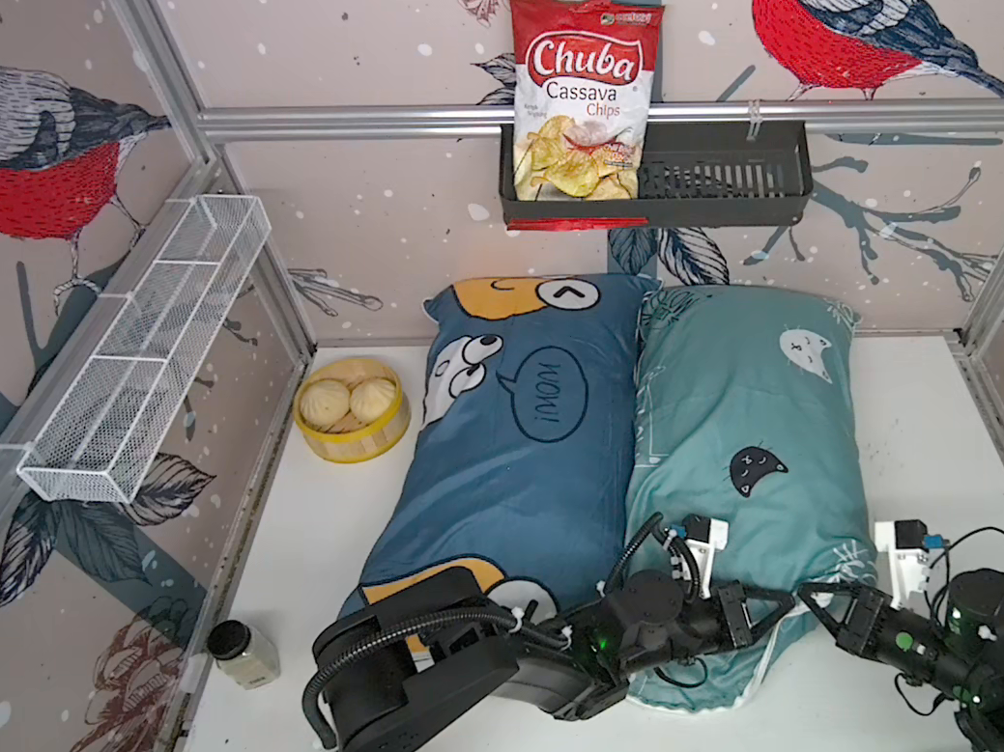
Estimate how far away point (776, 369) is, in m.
0.968
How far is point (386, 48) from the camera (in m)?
0.908
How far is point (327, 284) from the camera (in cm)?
118.8
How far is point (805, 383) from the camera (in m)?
0.961
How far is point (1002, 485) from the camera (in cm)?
105.4
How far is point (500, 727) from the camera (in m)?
0.850
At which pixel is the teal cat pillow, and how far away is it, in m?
(746, 410), 0.910 m
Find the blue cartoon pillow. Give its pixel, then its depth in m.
(514, 473), 0.892 m
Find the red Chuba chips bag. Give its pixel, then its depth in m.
(587, 71), 0.842 m
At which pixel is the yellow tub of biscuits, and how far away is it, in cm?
(349, 410), 108.6 cm
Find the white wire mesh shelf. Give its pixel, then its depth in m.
(84, 449), 0.706 m
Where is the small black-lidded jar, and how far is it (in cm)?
(239, 650), 79.2 cm
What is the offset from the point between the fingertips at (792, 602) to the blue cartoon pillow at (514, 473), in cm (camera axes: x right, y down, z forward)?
-32.3, -13.1, 11.5
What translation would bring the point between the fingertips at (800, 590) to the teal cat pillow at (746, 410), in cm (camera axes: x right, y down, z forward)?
-3.1, -19.5, 13.8
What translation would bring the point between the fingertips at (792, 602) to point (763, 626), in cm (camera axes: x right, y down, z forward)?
-3.9, 1.6, -3.2
